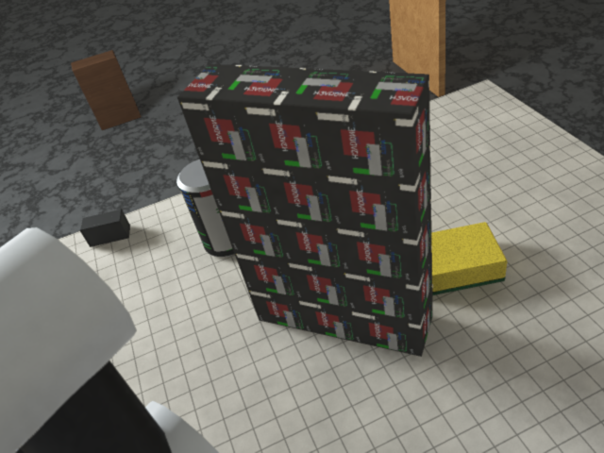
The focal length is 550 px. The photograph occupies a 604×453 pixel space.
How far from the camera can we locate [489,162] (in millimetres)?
797

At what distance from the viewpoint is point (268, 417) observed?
22.29 inches

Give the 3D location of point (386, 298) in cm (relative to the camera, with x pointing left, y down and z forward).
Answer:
(-8.2, 7.0, 53.8)

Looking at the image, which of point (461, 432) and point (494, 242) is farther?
point (494, 242)

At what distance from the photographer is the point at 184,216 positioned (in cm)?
82.6

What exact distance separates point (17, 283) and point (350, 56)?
2.695 meters

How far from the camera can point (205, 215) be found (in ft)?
2.272

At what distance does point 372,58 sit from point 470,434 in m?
2.419

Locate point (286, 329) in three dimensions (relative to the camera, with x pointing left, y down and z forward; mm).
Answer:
(18, 120, 643)

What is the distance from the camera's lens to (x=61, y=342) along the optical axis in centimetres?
23.9

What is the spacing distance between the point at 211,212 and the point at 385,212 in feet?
0.963

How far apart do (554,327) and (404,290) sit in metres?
0.191

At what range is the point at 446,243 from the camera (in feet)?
2.135

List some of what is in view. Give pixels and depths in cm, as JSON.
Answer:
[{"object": "block", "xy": [105, 227], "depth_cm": 79.1}, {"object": "sponge", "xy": [466, 259], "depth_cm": 62.8}, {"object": "box", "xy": [323, 194], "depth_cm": 47.1}]

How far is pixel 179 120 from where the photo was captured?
2.575 metres

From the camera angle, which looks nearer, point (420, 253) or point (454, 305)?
point (420, 253)

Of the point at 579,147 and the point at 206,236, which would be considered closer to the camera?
the point at 206,236

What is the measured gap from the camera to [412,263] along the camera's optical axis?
0.489m
